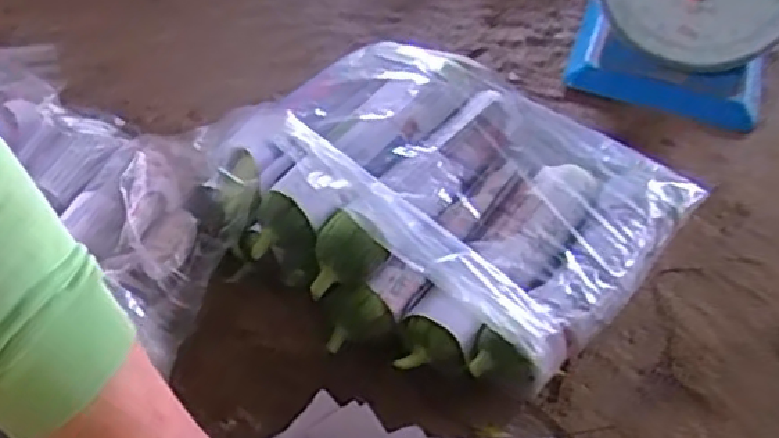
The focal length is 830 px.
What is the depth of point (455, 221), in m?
0.613
